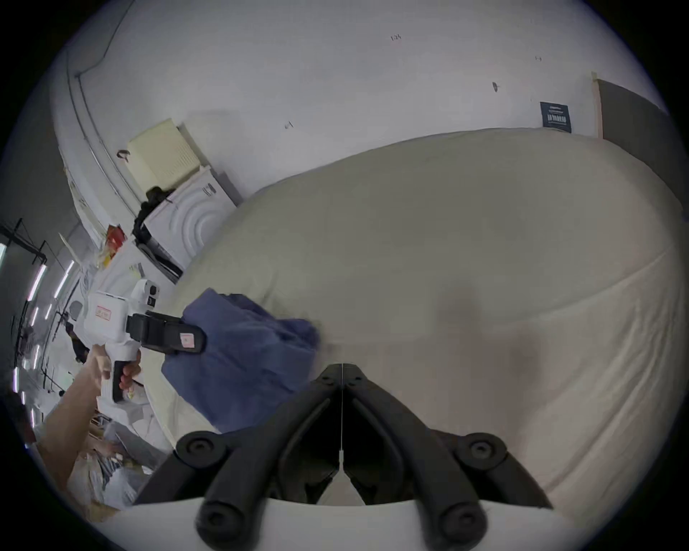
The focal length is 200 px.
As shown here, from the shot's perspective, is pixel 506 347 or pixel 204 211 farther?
pixel 204 211

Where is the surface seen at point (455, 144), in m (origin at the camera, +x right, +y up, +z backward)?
(0.361, 0.426, -0.508)

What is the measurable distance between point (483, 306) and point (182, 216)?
1295 millimetres

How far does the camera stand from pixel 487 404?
125 mm

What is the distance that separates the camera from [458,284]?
0.703ft

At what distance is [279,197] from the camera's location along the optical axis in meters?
0.793

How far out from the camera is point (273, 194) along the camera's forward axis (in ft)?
2.984

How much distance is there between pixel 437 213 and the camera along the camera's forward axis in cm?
31.0

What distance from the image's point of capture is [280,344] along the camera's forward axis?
0.695 feet

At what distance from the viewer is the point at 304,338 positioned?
23.7 cm

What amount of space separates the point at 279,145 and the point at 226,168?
18.75 inches

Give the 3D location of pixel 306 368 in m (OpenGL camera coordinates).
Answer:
(-0.043, -0.104, -0.213)

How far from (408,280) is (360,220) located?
0.616ft

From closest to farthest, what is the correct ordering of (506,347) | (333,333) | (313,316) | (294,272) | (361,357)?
(506,347) → (361,357) → (333,333) → (313,316) → (294,272)

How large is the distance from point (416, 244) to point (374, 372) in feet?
0.607

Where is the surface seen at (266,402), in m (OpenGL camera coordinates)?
(-0.085, -0.137, -0.184)

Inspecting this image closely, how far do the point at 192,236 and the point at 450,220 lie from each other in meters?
1.214

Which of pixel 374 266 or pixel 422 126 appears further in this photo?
pixel 422 126

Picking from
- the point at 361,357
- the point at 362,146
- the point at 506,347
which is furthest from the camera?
the point at 362,146

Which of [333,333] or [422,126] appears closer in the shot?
[333,333]

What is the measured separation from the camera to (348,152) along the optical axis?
2.876 feet

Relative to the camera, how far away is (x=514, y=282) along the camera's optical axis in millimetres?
181

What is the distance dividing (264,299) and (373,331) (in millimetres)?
216
